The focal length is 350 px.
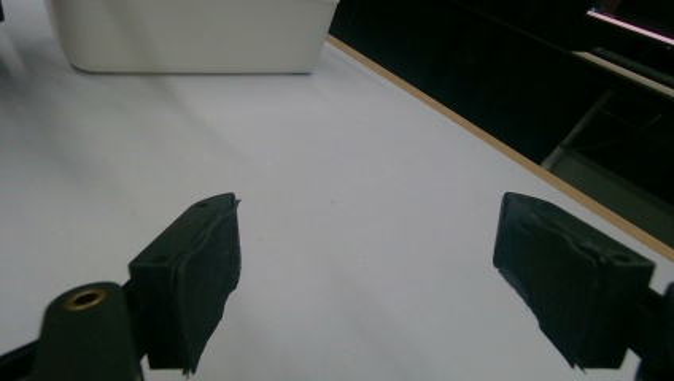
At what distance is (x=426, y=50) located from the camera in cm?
153.7

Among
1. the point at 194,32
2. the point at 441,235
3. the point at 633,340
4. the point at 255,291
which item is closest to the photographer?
the point at 633,340

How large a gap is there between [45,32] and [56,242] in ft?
0.883

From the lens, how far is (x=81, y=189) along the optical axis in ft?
0.667

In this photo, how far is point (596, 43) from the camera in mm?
1525

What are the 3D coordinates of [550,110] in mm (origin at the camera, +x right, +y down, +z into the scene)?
(1034, -386, 1655)

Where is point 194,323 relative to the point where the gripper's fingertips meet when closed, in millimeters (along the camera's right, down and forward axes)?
(-37, 20, -44)

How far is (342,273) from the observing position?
0.216 m

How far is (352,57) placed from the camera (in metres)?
0.566

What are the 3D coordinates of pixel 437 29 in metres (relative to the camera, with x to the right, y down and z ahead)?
(0.437, -0.692, 1.477)

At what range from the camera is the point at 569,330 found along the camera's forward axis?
0.070 m

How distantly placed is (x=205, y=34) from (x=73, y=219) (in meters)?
0.220

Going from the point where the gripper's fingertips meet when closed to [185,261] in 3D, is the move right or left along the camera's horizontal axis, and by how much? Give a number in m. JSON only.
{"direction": "left", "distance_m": 0.037}

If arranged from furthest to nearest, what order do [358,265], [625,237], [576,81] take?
1. [576,81]
2. [625,237]
3. [358,265]

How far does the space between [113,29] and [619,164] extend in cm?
193.9

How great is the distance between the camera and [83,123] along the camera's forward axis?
24.8 cm

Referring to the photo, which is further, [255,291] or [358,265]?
[358,265]

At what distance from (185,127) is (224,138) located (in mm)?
32

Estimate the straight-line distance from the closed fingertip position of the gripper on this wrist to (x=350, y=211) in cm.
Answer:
15.2

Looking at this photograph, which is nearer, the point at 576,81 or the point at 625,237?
the point at 625,237

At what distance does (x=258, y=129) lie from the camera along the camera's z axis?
313 millimetres

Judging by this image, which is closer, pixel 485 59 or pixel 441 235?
pixel 441 235

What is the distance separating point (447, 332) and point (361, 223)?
0.305 ft

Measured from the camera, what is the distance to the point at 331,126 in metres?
0.361

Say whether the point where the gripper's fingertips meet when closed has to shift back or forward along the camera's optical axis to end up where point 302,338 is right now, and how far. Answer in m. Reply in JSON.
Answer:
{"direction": "forward", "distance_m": 0.063}

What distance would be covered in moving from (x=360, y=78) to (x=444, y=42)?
117.2cm

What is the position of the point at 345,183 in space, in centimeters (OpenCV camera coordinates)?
(0.8, -0.6, 29.0)
